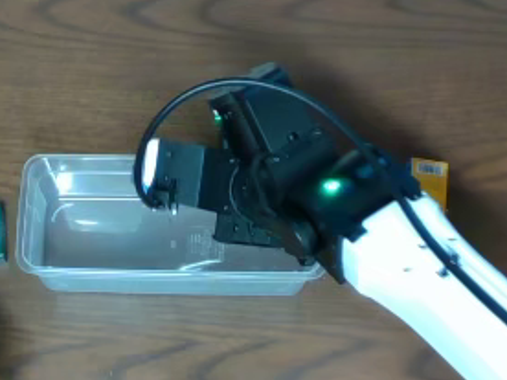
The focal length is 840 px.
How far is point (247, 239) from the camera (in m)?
0.728
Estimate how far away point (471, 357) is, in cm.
48.2
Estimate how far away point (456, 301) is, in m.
0.485
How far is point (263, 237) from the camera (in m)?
0.732
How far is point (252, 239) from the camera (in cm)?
73.0
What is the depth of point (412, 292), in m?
0.505
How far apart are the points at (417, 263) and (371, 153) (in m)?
0.092
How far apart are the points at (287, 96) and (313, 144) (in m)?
0.039
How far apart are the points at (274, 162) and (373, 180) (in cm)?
7.6
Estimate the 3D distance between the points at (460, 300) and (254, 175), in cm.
22.5
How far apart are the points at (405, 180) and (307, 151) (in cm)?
8.2
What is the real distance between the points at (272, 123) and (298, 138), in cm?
2.2
